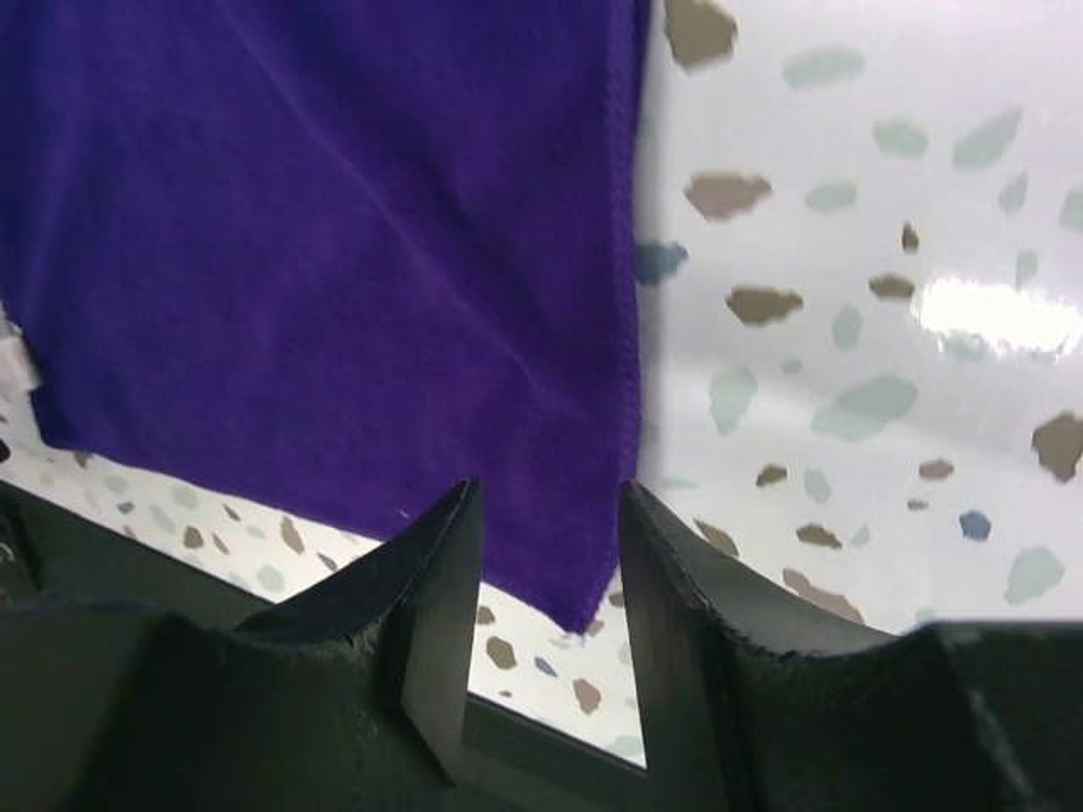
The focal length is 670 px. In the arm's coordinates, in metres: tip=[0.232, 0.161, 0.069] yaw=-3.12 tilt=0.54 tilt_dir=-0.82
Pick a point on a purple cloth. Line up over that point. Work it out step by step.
Purple cloth: at (317, 252)
Spot straight below the gripper: (625, 391)
Error right in the picture ≈ -0.109 m
Error up in the picture ≈ 0.031 m
Picture right, in the arm's axes = (cos(yaw), sin(yaw)) = (cos(-3.12), sin(-3.12)) = (-1.000, -0.022)
Picture up, in the arm's axes = (-sin(yaw), cos(yaw)) = (0.022, -1.000)
Move = error right · picture right + error up · picture up = -0.109 · (-1.000, -0.022) + 0.031 · (0.022, -1.000) = (0.110, -0.029) m
New position = tip + move = (0.232, 0.161) + (0.110, -0.029) = (0.342, 0.132) m
Length of the move = √(0.110² + (-0.029)²) = 0.114 m
Lined up to begin with (within 0.02 m)? 0.114 ≥ 0.02, so no
